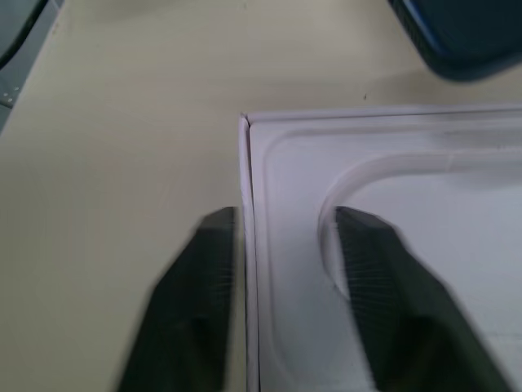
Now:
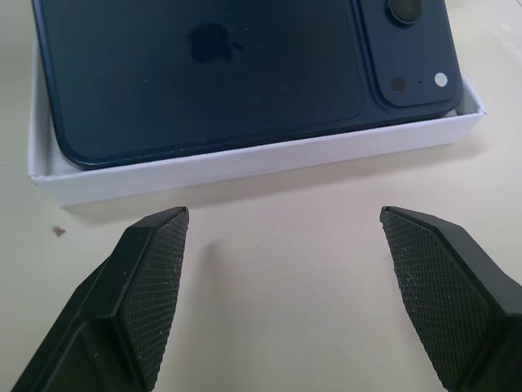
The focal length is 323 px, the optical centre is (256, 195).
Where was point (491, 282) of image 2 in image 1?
on the gripper
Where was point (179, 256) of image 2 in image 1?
on the gripper
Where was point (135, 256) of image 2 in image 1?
on the gripper
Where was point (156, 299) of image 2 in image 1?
on the gripper
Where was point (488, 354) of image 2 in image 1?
on the gripper
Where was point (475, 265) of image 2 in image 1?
on the gripper
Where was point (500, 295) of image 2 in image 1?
on the gripper
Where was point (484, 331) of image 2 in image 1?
on the gripper
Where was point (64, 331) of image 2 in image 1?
on the gripper
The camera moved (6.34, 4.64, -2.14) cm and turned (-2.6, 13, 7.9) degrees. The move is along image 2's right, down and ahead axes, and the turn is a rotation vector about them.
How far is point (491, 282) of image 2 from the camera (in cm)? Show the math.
Match in image 1: it moves with the camera, so can't triangulate
Estimated depth ≈ 6.0 cm
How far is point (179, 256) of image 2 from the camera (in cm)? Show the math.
Match in image 1: it moves with the camera, so can't triangulate
Estimated depth ≈ 9.2 cm
